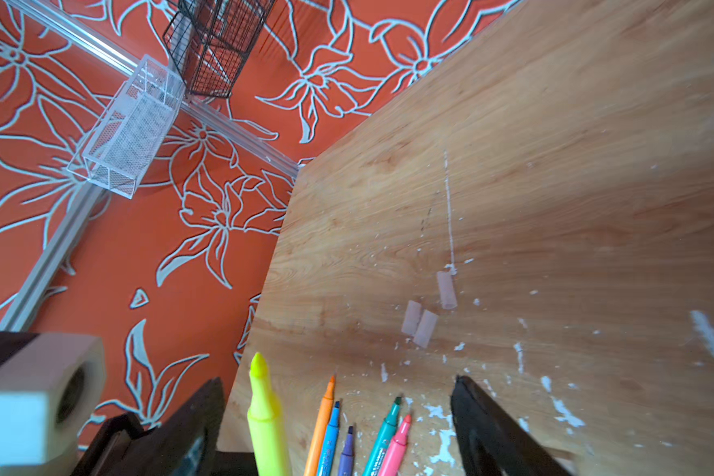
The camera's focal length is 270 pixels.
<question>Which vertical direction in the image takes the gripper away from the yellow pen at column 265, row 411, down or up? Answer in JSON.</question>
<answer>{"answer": "up"}</answer>
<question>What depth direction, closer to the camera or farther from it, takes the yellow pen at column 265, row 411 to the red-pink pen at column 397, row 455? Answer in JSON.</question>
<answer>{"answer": "farther"}</answer>
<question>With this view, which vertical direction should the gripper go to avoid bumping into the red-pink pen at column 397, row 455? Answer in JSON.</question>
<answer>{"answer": "up"}</answer>
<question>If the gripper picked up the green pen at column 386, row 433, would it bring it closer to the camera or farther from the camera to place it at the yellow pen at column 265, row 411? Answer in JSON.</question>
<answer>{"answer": "closer"}</answer>
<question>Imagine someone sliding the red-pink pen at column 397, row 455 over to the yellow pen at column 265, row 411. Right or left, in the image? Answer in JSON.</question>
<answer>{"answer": "left"}</answer>
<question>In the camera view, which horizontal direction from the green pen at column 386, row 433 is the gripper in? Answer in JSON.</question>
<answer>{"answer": "left"}</answer>
